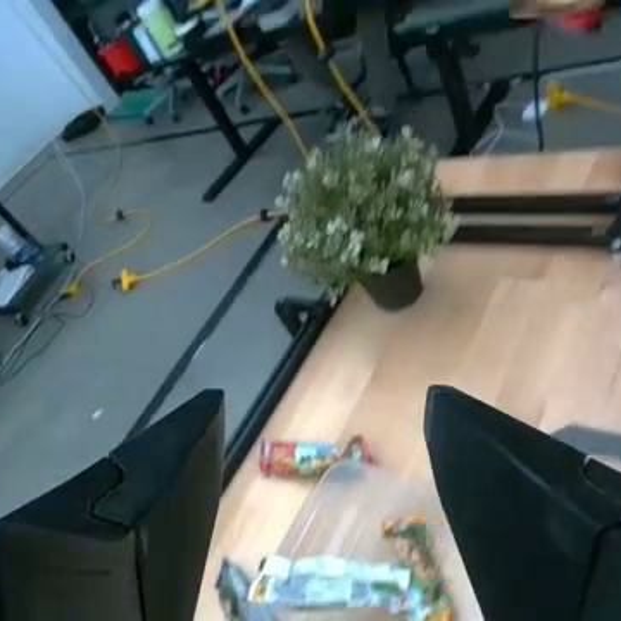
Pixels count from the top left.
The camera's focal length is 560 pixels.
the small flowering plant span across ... 19 centimeters
